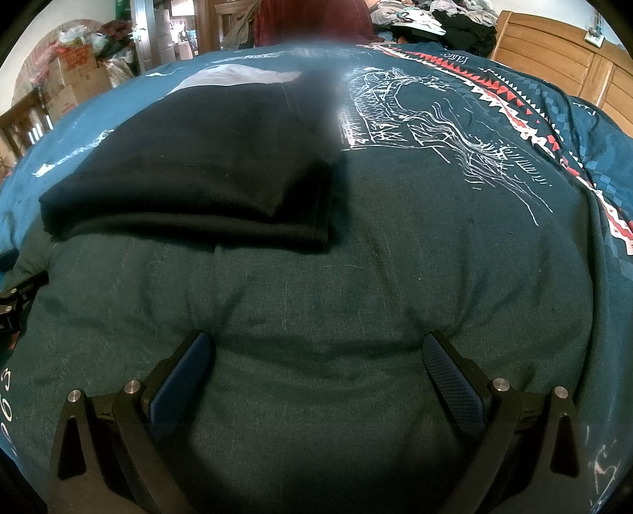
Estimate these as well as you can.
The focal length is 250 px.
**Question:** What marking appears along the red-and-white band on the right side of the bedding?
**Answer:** The band bears a row of red triangles and a zigzag edge.

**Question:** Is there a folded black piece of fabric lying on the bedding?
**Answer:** Yes, a folded black piece of fabric is lying on the bedding.

**Question:** Which is nearer in depth, the black garment at x=190, y=162 or the surface at x=218, y=450?
**Answer:** The surface at x=218, y=450

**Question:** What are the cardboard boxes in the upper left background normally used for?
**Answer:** Cardboard boxes are normally used for storing or transporting items.

